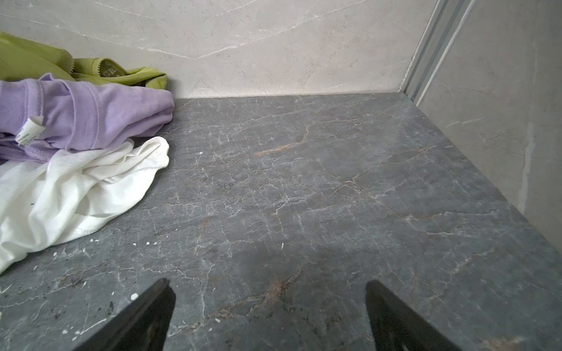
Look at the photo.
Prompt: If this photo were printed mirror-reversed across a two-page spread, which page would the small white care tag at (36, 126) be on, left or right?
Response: Right

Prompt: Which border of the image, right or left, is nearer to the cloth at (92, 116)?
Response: Left

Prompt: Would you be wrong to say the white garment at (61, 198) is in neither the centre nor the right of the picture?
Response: No

